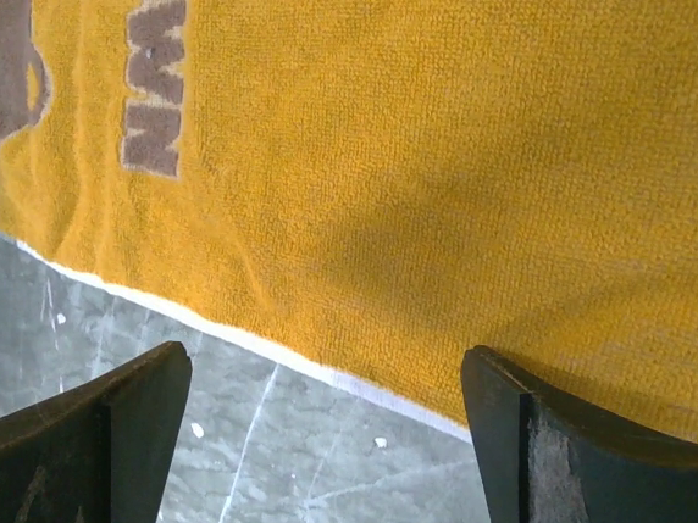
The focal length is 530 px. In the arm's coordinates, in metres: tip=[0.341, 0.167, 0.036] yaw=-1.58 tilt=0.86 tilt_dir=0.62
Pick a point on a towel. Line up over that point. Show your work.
Towel: at (416, 179)
Where the gripper would land: (375, 333)
Offset right in the image: about 0.015 m
Offset up in the image: about 0.048 m
Image right, in the arm's axes = (cos(yaw), sin(yaw)) = (cos(-1.58), sin(-1.58)) = (-0.009, -1.000)
Image up, in the arm's axes = (-sin(yaw), cos(yaw)) = (1.000, -0.009)
Move = offset right * image right + offset up * image up = 0.015 * (-0.009, -1.000) + 0.048 * (1.000, -0.009) = (0.048, -0.015) m
Goal = tip + move = (0.341, 0.167) + (0.048, -0.015) = (0.389, 0.152) m
Distance to move = sqrt(0.048^2 + (-0.015)^2) = 0.050 m
Lined up before the move (within 0.02 m)? 0.050 >= 0.02, so no
